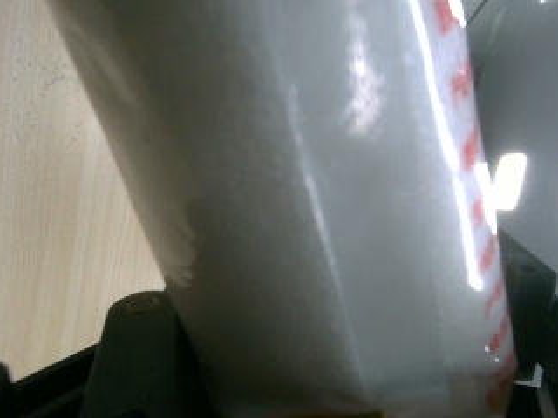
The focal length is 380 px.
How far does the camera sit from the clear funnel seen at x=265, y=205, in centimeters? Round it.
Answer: Not in the image
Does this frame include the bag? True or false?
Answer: True
